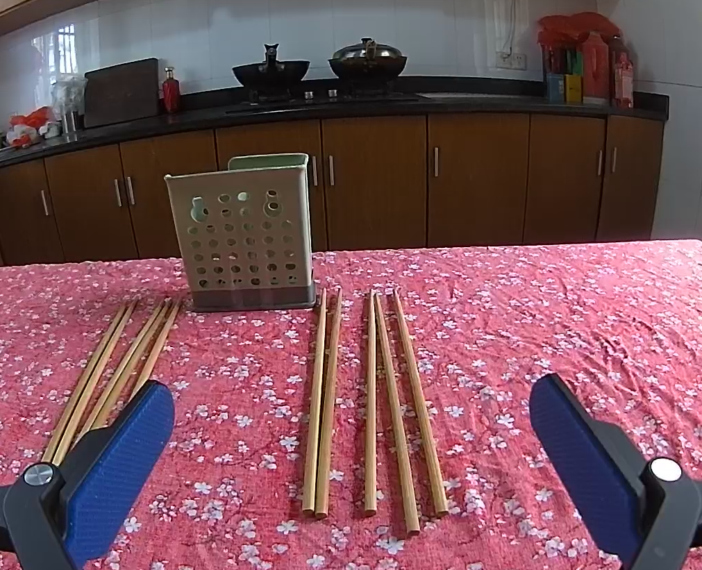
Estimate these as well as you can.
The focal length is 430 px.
Can you tell me which is farther away, the surface at (257, 132) or the surface at (146, 293)? the surface at (257, 132)
Give me the range from the camera to the surface at (289, 401). around 0.3 metres
distance from the surface at (139, 77) to the surface at (257, 132)? around 0.9 metres
How far does the camera sit from the surface at (510, 225)? around 1.6 metres
